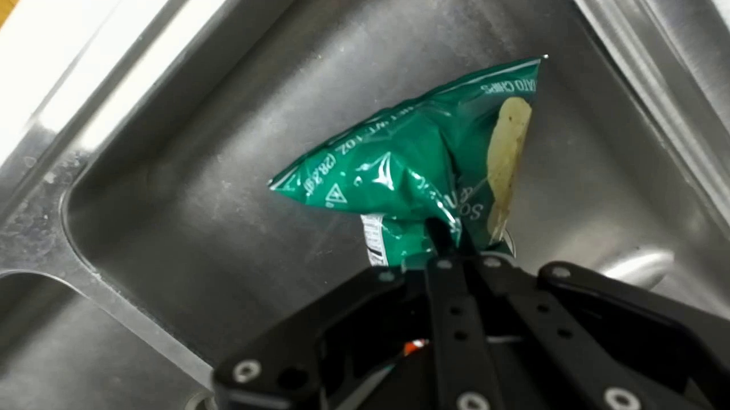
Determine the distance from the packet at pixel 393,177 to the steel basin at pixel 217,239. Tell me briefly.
It comes to 33.8 centimetres.
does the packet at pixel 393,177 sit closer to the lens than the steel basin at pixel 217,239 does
Yes
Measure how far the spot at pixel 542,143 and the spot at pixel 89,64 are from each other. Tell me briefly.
~35.2 centimetres
